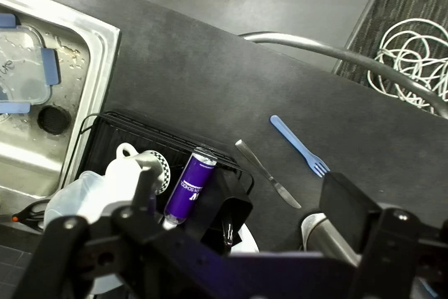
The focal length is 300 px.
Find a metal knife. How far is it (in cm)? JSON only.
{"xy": [242, 146], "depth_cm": 62.8}
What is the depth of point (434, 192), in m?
0.680
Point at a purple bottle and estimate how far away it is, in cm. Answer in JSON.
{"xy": [198, 170], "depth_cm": 55.1}
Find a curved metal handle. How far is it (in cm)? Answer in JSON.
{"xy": [271, 37], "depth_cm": 62.9}
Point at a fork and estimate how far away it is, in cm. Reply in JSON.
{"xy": [314, 161], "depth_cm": 64.2}
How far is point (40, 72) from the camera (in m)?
0.571
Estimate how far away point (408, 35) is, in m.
1.335
